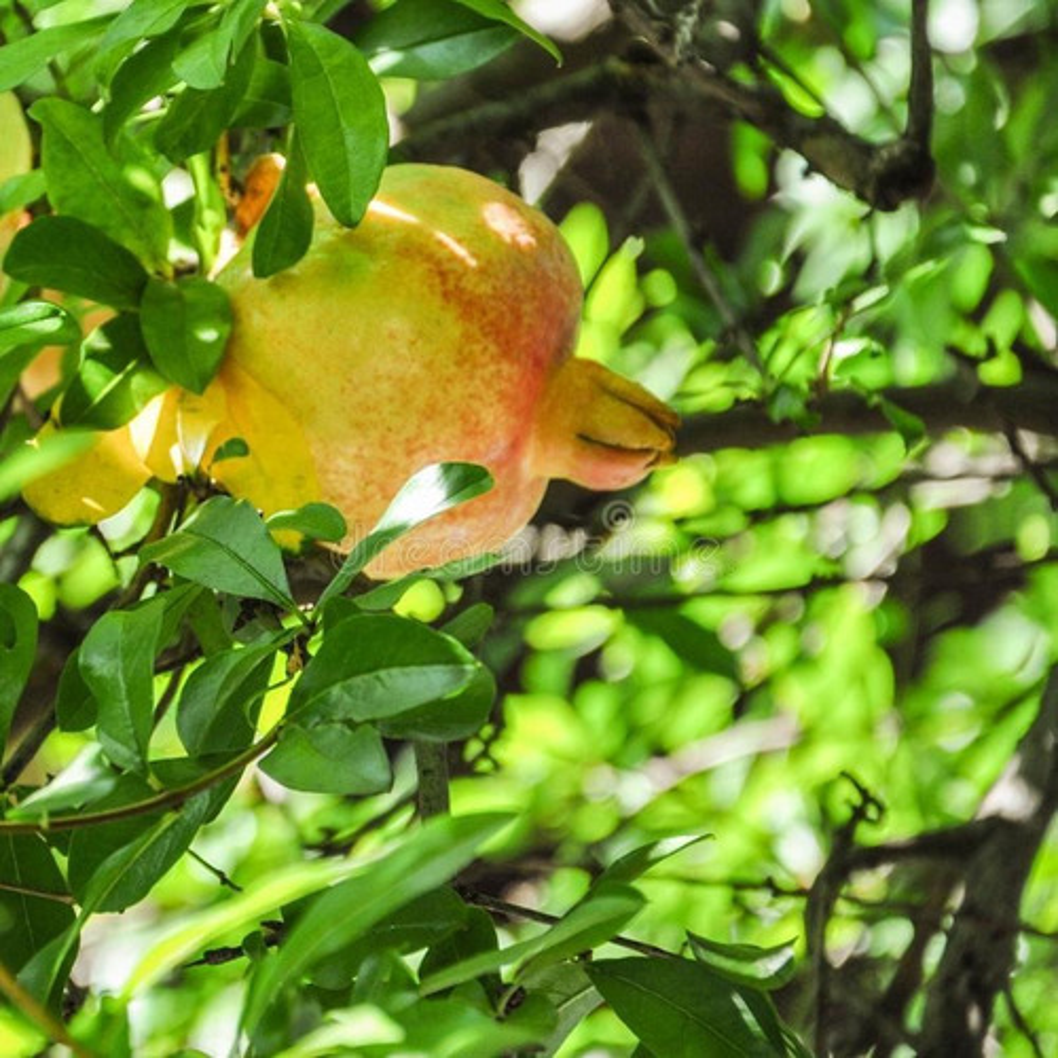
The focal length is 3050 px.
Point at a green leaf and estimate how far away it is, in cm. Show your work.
Pixel: (369, 900)
Opposite edges: (242, 1020), (500, 815)
Size in pixels = √((500 - 242)² + (1020 - 815)²) = 330 px
Physical size ≈ 5.1 cm
Distance = focal length × physical size / size in pixels = 3050 × 5.1 / 330 = 47.1 cm
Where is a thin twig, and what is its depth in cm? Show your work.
Pixel: (692, 250)
Opposite edges: (640, 128), (762, 373)
Size in pixels = √((762 - 640)² + (373 - 128)²) = 274 px
Physical size ≈ 8.0 cm
Distance = focal length × physical size / size in pixels = 3050 × 8.0 / 274 = 89.1 cm
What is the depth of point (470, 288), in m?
0.66
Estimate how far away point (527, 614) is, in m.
0.99
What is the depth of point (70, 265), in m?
0.64
